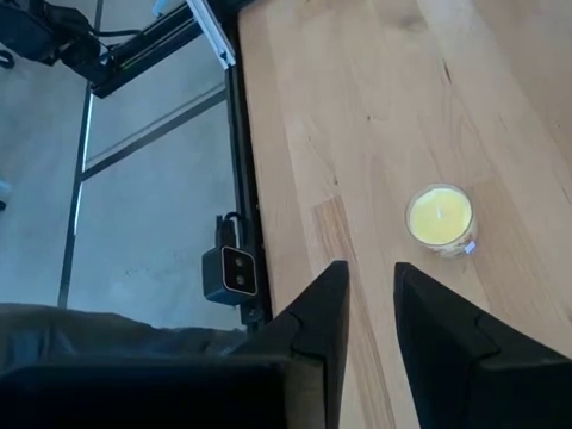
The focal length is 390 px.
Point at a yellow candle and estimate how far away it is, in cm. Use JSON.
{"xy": [440, 210], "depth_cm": 29.6}
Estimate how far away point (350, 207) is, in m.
0.374
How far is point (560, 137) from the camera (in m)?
0.311
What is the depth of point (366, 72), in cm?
42.7
